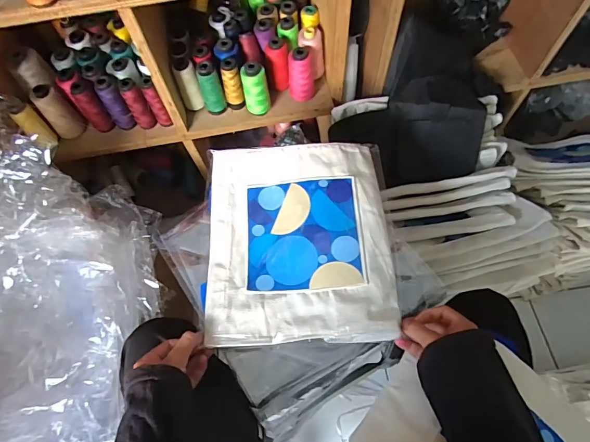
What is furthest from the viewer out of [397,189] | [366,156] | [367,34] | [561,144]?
[561,144]

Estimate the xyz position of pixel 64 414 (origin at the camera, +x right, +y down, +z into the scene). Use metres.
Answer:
(-0.320, 0.268, 0.538)

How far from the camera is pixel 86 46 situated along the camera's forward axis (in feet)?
2.595

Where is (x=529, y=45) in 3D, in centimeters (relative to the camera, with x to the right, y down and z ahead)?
(49.5, -37.1, 82.1)

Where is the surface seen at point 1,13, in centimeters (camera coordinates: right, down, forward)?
(-40.2, -28.4, 53.1)

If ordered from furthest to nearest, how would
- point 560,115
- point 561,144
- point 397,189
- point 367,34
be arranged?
point 560,115 → point 561,144 → point 367,34 → point 397,189

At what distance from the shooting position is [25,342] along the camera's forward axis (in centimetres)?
66.3

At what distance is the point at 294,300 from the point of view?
0.496m

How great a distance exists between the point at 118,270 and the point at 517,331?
637 millimetres

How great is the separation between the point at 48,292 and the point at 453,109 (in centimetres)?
79.9

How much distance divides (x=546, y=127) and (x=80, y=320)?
1.321 meters

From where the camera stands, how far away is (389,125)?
0.750 m

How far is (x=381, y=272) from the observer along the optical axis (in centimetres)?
50.0

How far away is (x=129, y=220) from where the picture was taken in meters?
0.709

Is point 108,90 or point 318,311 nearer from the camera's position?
point 318,311

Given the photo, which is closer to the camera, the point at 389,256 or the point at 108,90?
the point at 389,256

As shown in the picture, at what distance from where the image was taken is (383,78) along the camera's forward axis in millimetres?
780

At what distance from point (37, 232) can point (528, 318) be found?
42.64 inches

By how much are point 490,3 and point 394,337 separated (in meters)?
0.774

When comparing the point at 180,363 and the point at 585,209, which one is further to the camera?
the point at 585,209

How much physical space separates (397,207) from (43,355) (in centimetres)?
65.1

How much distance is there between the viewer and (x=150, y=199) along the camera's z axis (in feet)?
3.595

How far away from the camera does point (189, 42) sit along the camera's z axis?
783 mm
